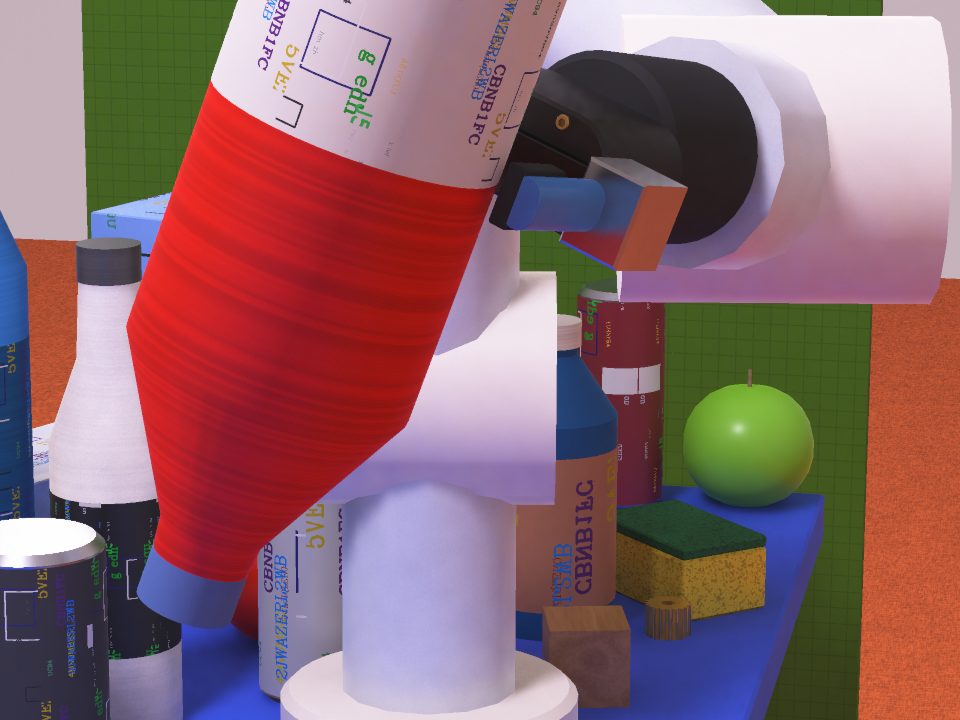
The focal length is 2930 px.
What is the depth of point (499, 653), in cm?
131.6
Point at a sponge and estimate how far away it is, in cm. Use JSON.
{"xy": [689, 559], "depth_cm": 154.0}
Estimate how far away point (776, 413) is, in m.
1.740
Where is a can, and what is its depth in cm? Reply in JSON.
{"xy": [628, 382], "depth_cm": 173.6}
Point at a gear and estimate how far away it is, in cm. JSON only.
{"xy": [667, 618], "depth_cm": 151.7}
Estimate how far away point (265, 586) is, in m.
1.411
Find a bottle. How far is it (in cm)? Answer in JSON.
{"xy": [313, 261], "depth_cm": 81.2}
